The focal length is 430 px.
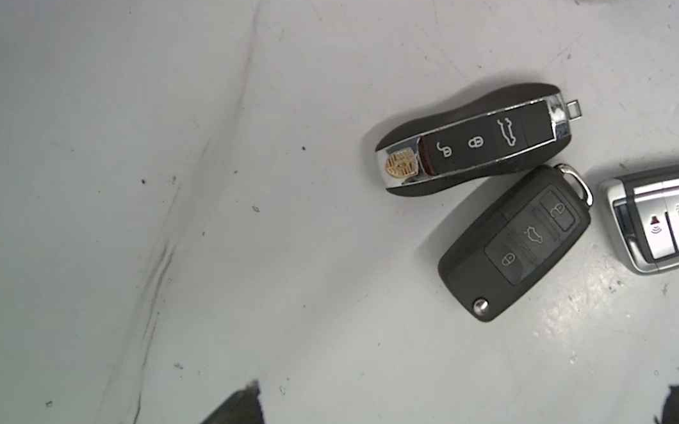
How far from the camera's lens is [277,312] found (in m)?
0.203

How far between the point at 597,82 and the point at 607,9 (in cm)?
2.9

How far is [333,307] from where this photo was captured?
0.649 feet

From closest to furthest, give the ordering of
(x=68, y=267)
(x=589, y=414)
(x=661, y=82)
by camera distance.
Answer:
(x=661, y=82) → (x=589, y=414) → (x=68, y=267)

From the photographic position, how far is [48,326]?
22.2 cm

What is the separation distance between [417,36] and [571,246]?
0.102m

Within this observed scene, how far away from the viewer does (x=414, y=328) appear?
0.633 ft

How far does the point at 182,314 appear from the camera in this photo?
21.1 centimetres

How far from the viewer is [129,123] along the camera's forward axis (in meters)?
0.199

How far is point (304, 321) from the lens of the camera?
0.201 meters

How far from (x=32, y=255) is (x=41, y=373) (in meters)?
0.047

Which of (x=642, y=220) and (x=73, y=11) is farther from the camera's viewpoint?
(x=73, y=11)

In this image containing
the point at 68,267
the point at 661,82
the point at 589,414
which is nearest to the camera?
the point at 661,82

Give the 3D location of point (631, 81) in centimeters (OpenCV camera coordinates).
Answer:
(12.3, -5.1, 15.4)

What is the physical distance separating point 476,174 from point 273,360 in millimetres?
116

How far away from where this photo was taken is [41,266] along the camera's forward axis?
0.713 feet

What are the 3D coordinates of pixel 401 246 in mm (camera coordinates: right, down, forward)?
(28, 14, 187)

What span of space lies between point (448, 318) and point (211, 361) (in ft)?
0.337

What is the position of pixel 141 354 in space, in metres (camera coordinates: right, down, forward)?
(-0.078, 0.054, 0.217)

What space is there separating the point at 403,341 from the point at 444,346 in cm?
1.8

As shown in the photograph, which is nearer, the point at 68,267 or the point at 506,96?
the point at 506,96

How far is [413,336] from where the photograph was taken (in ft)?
0.635

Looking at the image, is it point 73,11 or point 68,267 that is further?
point 68,267
